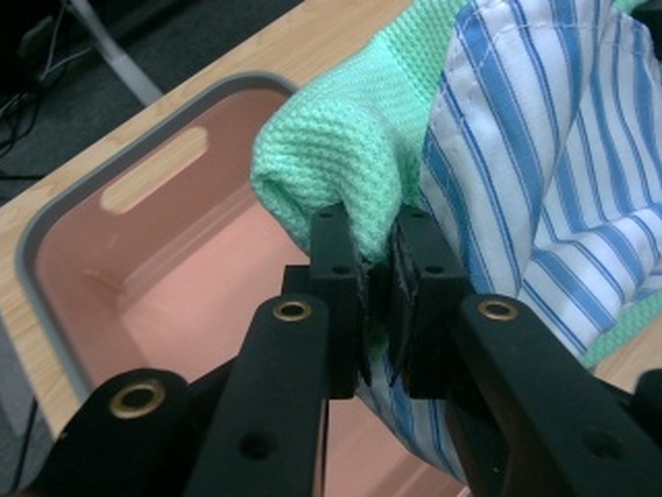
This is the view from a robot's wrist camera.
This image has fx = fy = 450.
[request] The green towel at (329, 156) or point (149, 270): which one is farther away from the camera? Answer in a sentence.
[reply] Comparing point (149, 270) and the green towel at (329, 156), the more distant object is point (149, 270).
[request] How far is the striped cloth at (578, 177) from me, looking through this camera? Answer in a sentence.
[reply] The distance between the lens and the striped cloth at (578, 177) is 11.1 cm.
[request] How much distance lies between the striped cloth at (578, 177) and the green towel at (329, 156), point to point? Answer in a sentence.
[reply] Taking depth into account, the striped cloth at (578, 177) and the green towel at (329, 156) are 6.3 cm apart.
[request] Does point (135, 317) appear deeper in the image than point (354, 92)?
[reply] Yes
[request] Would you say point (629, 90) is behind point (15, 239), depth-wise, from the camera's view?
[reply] No
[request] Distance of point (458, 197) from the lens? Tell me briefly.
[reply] From the lens, point (458, 197) is about 10.0 cm away.
